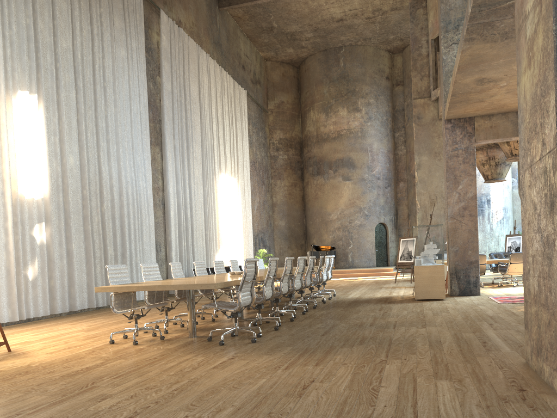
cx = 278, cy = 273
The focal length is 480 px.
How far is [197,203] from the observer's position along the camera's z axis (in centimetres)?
1639

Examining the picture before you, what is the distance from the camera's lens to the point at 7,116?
880 centimetres

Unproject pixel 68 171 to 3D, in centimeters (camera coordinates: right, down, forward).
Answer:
(-448, -218, 1019)

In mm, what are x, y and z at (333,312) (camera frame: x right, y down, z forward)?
(972, 693, 8503)

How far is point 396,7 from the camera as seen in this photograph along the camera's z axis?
20611 millimetres

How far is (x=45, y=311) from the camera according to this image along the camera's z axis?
373 inches

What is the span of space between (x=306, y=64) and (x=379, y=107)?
4597 millimetres

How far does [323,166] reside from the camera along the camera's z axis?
24883 millimetres

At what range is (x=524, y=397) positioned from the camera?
10.5ft

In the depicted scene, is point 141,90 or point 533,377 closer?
point 533,377

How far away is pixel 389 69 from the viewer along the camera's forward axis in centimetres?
2505

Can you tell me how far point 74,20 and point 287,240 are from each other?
16647 mm

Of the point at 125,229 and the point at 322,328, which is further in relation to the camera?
the point at 125,229

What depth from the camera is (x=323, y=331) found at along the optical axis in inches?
252

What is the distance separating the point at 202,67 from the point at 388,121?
38.0 feet

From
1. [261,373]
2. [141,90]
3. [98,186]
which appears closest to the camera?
[261,373]

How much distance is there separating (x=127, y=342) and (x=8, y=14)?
7006mm

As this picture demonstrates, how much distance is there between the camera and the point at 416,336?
5732mm

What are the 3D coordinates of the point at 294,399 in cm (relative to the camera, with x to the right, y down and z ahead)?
(11, 89, 338)

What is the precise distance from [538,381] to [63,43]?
36.2 ft

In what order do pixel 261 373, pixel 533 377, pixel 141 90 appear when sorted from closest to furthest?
pixel 533 377 < pixel 261 373 < pixel 141 90

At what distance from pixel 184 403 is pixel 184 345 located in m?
2.45

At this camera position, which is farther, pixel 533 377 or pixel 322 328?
pixel 322 328
